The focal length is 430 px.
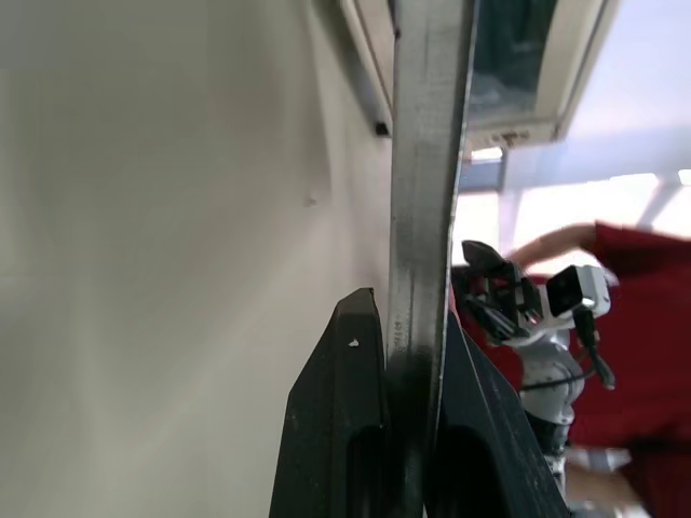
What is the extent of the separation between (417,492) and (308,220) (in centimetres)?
21.1

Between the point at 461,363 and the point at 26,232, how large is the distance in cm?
9.2

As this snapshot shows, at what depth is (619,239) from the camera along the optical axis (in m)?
0.887

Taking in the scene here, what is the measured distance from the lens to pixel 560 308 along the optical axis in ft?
1.335

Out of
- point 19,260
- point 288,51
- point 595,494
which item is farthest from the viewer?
point 595,494

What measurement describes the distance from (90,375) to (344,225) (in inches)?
10.03

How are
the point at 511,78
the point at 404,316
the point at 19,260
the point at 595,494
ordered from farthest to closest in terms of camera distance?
the point at 595,494 > the point at 511,78 > the point at 19,260 > the point at 404,316

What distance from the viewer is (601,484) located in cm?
82.7

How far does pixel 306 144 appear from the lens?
0.265 metres

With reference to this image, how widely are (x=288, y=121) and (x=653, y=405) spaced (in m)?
0.888

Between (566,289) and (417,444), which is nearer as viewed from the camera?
(417,444)

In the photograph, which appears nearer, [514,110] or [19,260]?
[19,260]

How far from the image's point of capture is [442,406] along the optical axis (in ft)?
0.209

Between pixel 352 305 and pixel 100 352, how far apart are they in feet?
0.226

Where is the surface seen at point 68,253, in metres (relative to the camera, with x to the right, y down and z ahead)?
(-0.065, -0.002, 0.100)

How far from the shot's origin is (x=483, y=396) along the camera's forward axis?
6.6 cm

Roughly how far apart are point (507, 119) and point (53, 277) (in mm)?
399

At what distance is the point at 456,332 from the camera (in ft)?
0.254

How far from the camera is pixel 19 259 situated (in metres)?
0.088

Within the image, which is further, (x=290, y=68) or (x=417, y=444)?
(x=290, y=68)

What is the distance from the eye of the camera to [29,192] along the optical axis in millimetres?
91

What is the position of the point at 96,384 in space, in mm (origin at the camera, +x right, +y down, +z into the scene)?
(-62, 31, 106)

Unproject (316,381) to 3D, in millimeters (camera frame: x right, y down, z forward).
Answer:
(-5, 20, 70)
